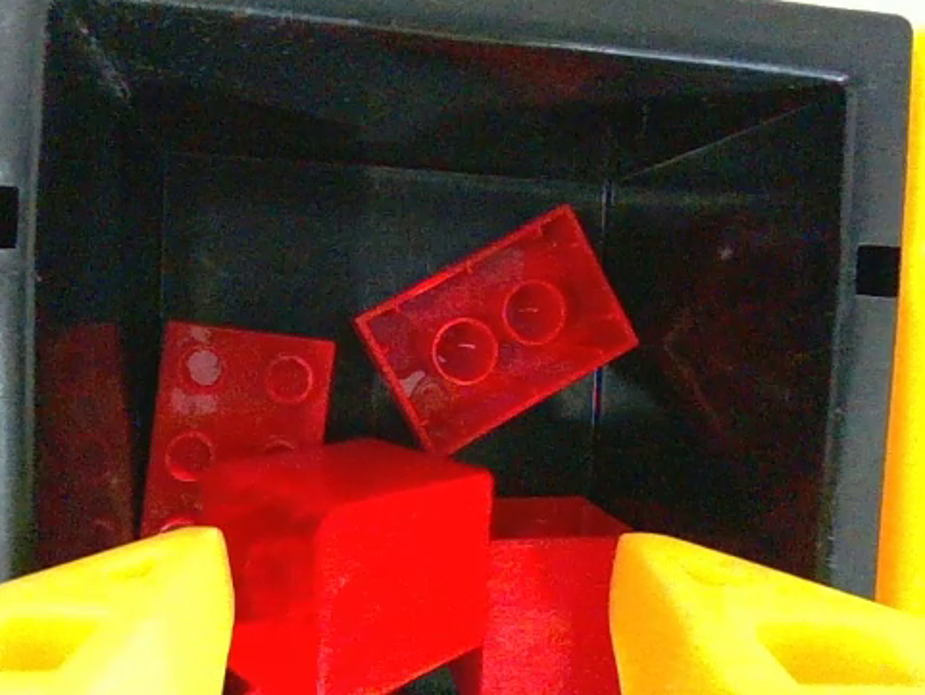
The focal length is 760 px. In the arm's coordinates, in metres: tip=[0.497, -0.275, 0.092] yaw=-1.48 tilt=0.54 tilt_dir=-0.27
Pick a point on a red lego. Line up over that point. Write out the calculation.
Red lego: at (522, 320)
Where the gripper would land: (397, 533)
Error right in the image ≈ 0.029 m
Error up in the image ≈ 0.032 m
Image right, in the arm's axes = (cos(yaw), sin(yaw)) = (cos(-1.48), sin(-1.48)) = (0.091, -0.996)
Image up, in the arm's axes = (-sin(yaw), cos(yaw)) = (0.996, 0.091)
Move = error right × image right + error up × image up = 0.029 × (0.091, -0.996) + 0.032 × (0.996, 0.091) = (0.035, -0.026) m
Target = tip + move = (0.497, -0.275) + (0.035, -0.026) = (0.532, -0.301) m
Distance to move = √(0.035² + (-0.026)²) = 0.044 m
Lined up before the move (within 0.02 m)? 0.044 ≥ 0.02, so no
